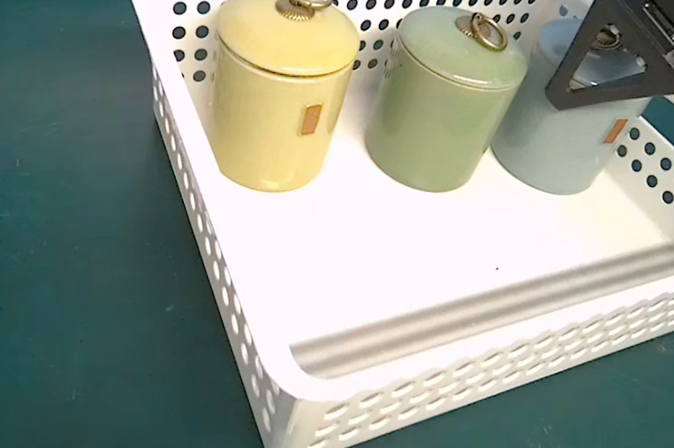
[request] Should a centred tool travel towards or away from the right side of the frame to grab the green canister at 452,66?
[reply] towards
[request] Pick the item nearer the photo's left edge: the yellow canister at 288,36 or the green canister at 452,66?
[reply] the yellow canister
